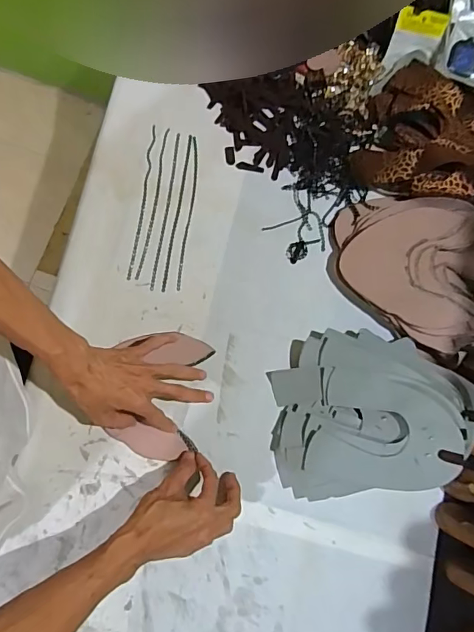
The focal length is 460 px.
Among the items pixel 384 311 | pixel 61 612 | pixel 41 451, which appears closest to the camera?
pixel 61 612

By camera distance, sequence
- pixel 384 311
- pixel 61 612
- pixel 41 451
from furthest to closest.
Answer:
pixel 384 311 → pixel 41 451 → pixel 61 612

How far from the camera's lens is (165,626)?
1.884 feet

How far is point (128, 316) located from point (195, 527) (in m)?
0.280

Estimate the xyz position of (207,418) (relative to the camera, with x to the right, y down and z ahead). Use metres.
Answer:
(-0.043, 0.137, 0.619)

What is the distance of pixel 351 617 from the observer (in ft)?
2.002

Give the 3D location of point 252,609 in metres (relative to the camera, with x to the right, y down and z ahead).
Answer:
(0.017, 0.373, 0.597)

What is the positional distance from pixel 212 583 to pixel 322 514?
0.548ft

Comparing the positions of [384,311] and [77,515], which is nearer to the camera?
[77,515]

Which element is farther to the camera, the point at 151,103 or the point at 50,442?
the point at 151,103

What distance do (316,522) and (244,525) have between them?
93 millimetres

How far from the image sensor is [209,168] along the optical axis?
677 millimetres

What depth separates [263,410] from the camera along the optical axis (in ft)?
2.071

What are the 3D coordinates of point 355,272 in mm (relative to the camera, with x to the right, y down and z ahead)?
(160, -60, 654)

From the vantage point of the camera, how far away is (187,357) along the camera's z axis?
61.7 centimetres

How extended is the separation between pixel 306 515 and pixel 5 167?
4.206ft

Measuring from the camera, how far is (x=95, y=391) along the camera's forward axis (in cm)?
49.4

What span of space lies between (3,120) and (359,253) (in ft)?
4.223

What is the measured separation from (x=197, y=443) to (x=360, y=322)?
283mm

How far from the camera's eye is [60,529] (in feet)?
1.866

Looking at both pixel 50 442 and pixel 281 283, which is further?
pixel 281 283

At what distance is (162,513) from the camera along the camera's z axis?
0.497m

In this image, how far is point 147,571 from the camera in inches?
22.87
